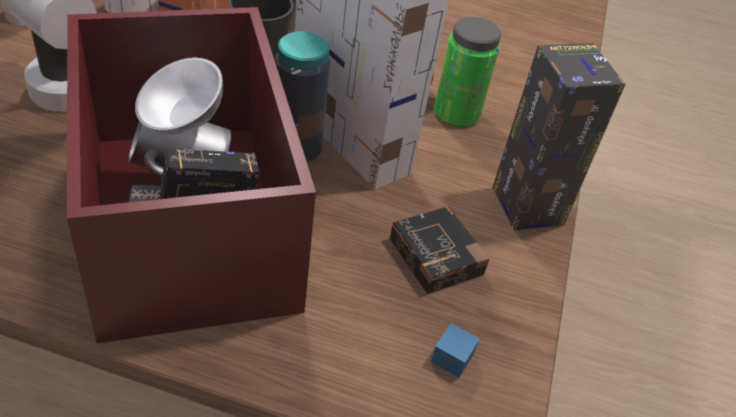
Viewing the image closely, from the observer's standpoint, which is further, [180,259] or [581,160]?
[581,160]

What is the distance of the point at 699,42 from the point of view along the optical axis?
2519mm

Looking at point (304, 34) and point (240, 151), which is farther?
point (240, 151)

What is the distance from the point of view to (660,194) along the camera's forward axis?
1.939 m

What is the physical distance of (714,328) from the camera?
5.378ft

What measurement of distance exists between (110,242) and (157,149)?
178mm

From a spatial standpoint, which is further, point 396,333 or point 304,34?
point 304,34

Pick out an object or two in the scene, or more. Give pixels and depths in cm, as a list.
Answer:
- jar (467,71): 93.9 cm
- box (438,249): 80.6 cm

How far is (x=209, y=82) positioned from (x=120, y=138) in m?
0.189

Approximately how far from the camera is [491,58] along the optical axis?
93.2cm

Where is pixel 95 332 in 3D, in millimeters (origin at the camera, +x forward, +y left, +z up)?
(696, 252, -115)

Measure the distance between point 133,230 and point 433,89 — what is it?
559 millimetres

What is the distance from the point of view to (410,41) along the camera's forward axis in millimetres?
764

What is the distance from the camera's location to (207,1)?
1027 millimetres

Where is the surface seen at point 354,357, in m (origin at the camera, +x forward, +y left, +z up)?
(0.730, 0.013, -0.145)

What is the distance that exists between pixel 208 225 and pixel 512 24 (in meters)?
0.752

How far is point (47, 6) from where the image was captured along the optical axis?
2.728 ft

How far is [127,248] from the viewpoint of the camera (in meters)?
0.629
